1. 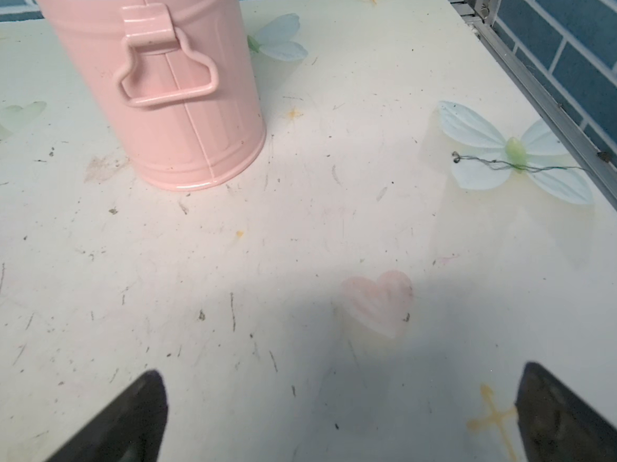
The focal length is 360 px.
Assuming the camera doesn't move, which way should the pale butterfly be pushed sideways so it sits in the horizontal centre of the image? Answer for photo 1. left
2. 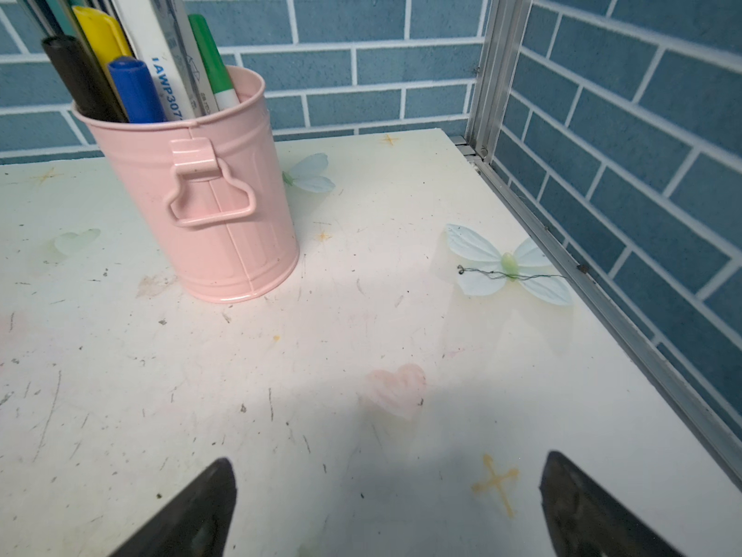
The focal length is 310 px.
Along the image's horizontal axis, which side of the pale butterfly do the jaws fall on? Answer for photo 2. left
